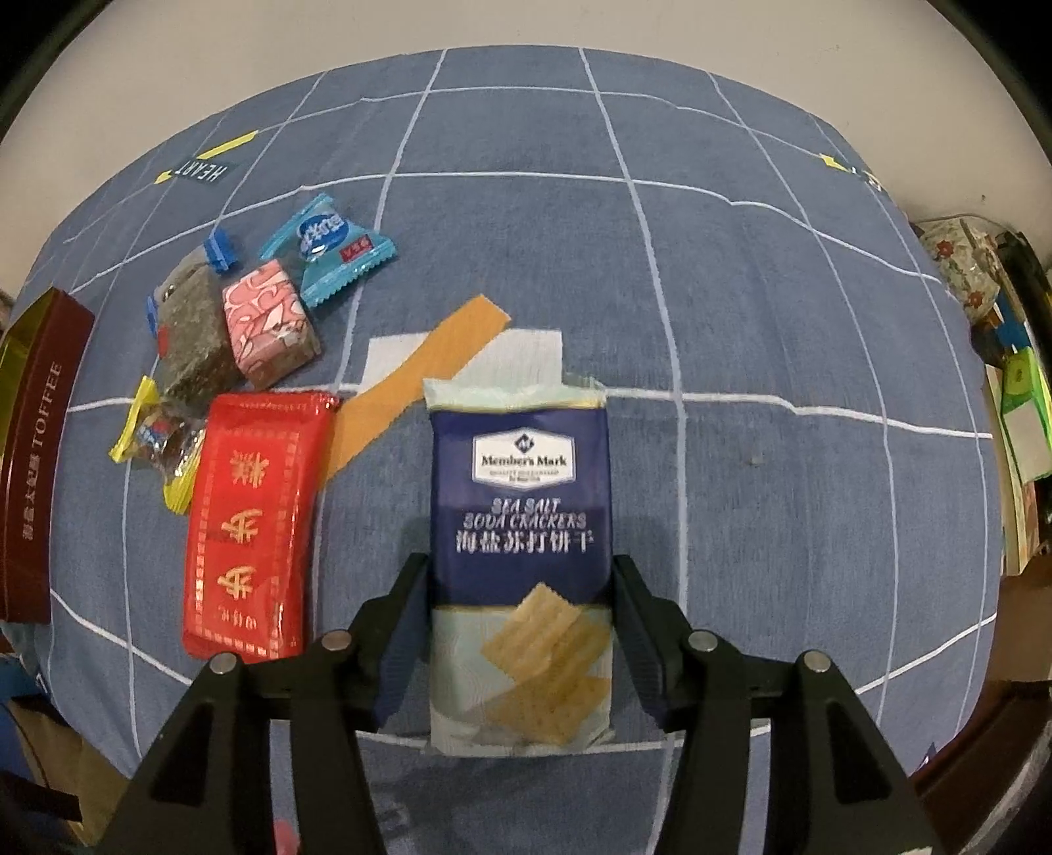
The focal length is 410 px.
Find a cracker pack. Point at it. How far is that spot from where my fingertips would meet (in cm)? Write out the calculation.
Where the fingertips would meet: at (522, 566), depth ≈ 12.9 cm
Cracker pack: at (520, 473), depth ≈ 11.6 cm
Ahead = object depth - fingertip depth = 11.6 - 12.9 = -1.3 cm
Right of the fingertips ≈ -0.1 cm
Down from the fingertips ≈ -3.1 cm
Distance = sqrt(ahead^2 + right^2 + down^2) = sqrt((-1.3)^2 + (-0.1)^2 + (-3.1)^2) = 3.4 cm
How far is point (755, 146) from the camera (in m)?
0.19
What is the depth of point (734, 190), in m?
0.17
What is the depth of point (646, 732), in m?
0.11
